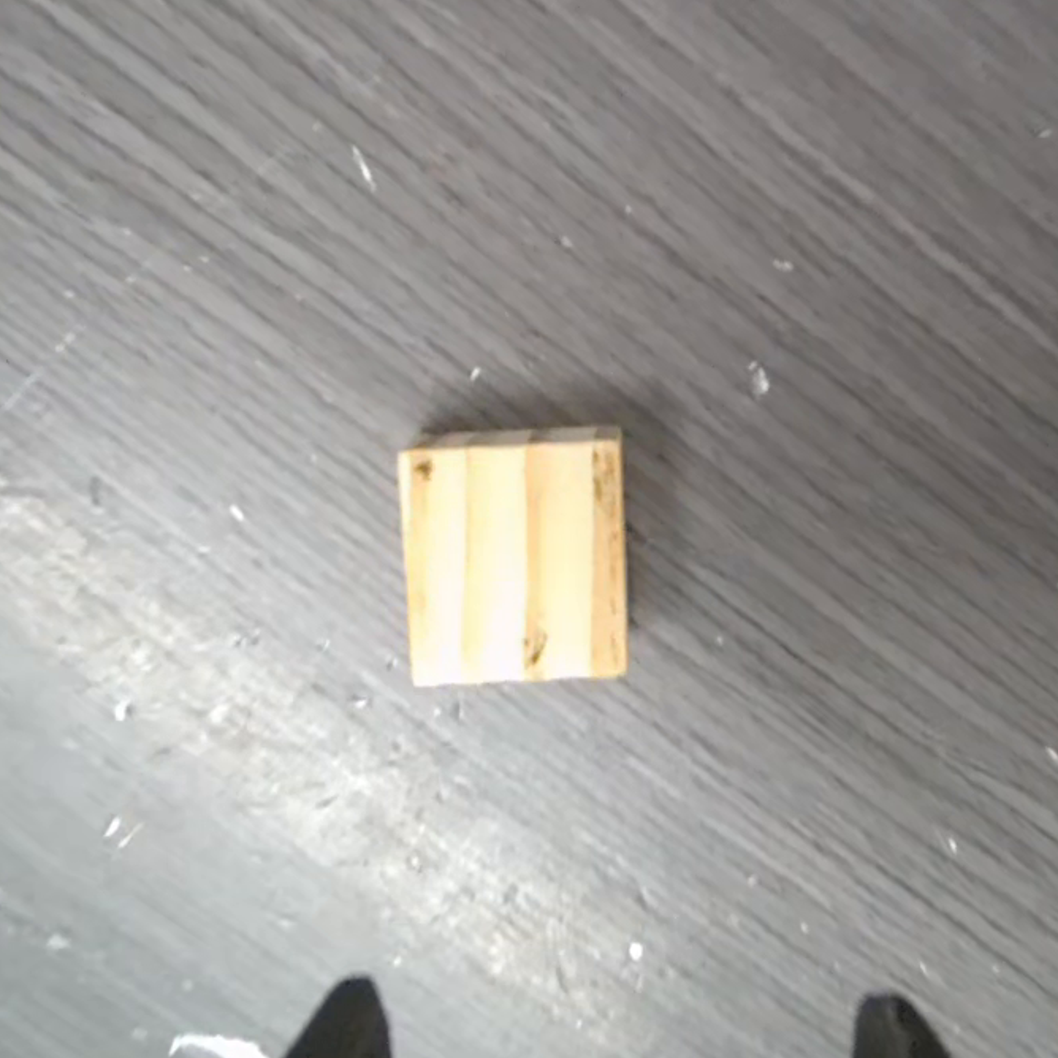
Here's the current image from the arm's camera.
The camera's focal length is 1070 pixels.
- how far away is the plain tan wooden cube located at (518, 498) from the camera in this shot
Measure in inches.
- About 5.4 in from the camera.
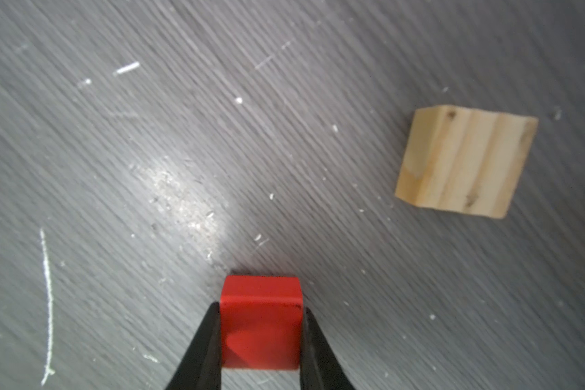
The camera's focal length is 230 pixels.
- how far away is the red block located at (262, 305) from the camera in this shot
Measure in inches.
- About 3.2 in from the camera.
